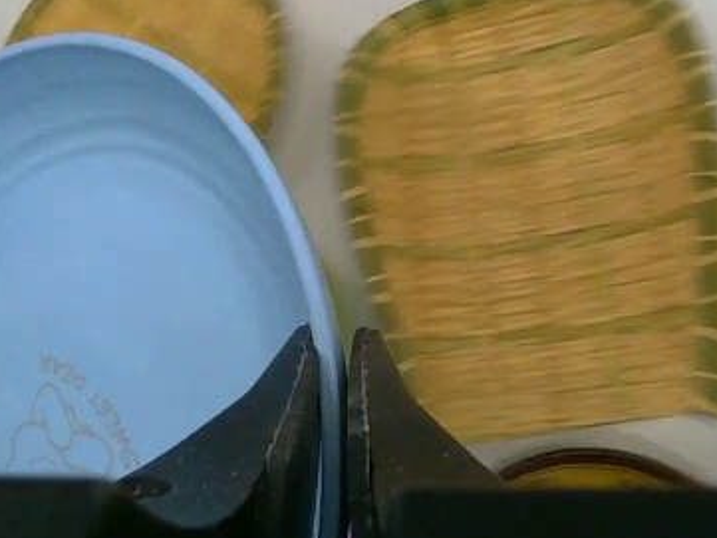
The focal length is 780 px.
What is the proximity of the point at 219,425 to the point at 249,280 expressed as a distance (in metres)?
0.073

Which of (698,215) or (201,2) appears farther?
(201,2)

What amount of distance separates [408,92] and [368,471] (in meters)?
0.310

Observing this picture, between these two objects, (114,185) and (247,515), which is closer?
(247,515)

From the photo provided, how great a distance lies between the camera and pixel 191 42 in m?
0.420

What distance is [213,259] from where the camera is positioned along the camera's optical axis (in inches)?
6.85

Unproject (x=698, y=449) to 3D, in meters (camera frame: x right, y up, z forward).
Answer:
(0.147, -0.078, 0.334)

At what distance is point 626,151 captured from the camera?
0.350 meters

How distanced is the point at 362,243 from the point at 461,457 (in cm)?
26.9

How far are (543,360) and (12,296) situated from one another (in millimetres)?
218

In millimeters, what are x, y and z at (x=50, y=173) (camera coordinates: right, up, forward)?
(-80, 25, 203)

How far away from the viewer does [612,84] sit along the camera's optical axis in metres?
0.355

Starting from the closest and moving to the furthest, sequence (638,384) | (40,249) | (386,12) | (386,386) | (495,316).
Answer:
(386,386) < (40,249) < (638,384) < (495,316) < (386,12)

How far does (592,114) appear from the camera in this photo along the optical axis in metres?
0.359

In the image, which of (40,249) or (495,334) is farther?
(495,334)

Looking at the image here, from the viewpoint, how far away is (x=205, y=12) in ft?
1.372

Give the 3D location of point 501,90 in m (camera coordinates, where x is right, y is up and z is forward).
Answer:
(0.069, 0.086, 0.374)

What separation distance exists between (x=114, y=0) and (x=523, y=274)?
0.276 metres

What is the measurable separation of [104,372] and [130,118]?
61 millimetres

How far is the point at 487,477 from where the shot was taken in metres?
0.082

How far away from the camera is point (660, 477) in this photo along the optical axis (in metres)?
0.324

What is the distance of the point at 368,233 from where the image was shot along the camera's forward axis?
35.7 centimetres

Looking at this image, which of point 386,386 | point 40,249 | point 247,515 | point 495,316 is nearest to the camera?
point 247,515
